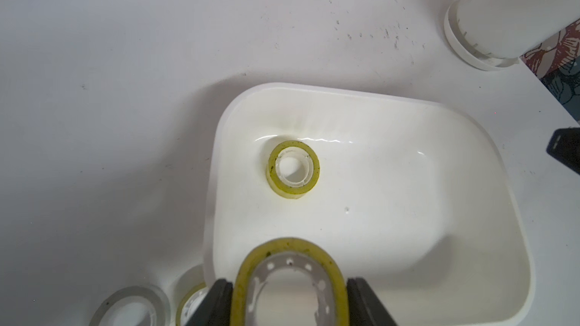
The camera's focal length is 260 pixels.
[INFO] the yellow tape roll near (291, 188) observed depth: 22.3 cm
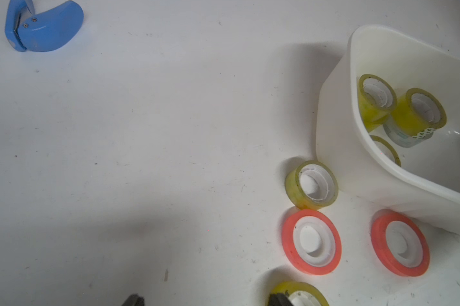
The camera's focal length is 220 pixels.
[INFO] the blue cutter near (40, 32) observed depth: 19.2 cm
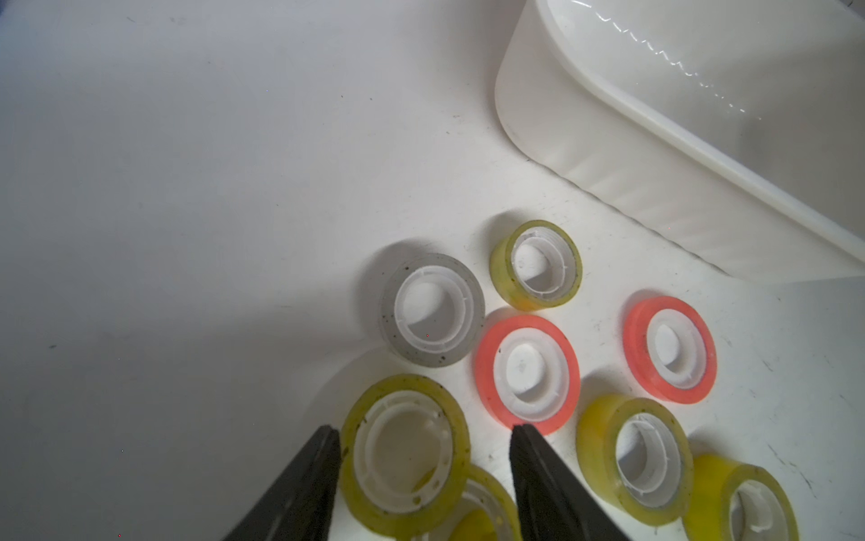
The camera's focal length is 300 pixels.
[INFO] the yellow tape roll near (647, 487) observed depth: 14.2 cm
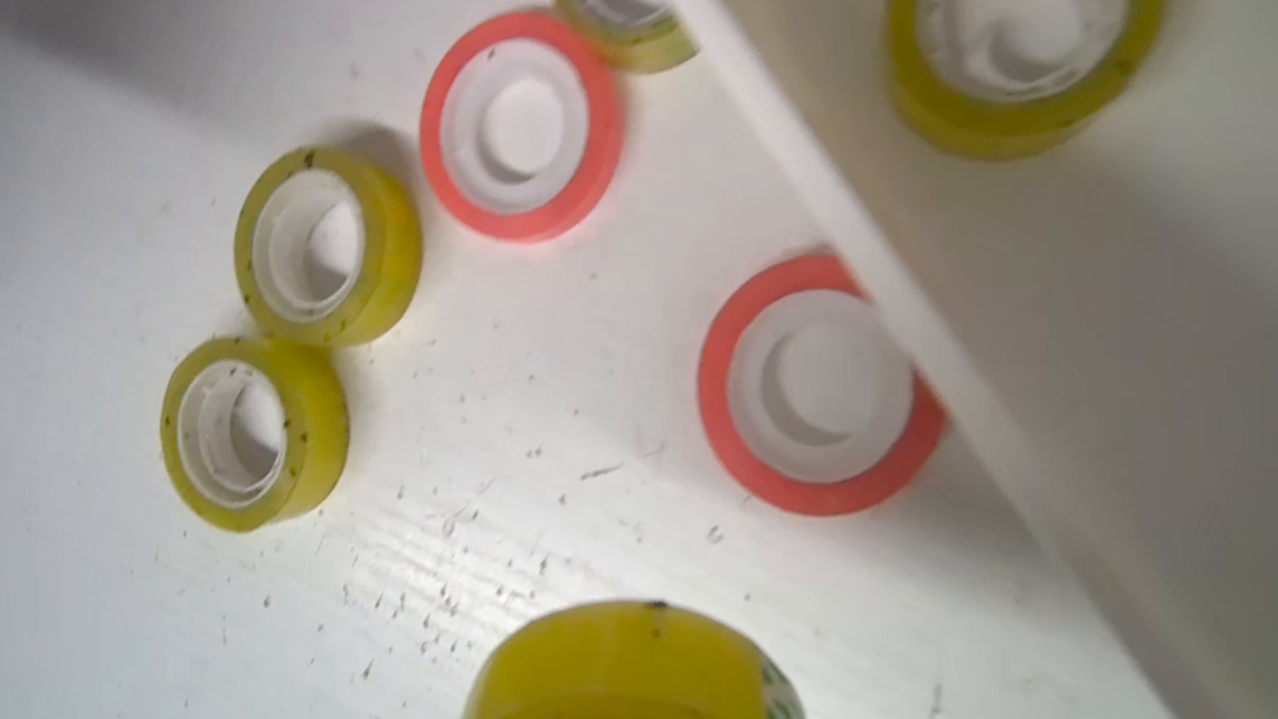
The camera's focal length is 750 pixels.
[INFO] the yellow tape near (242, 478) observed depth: 21.1 cm
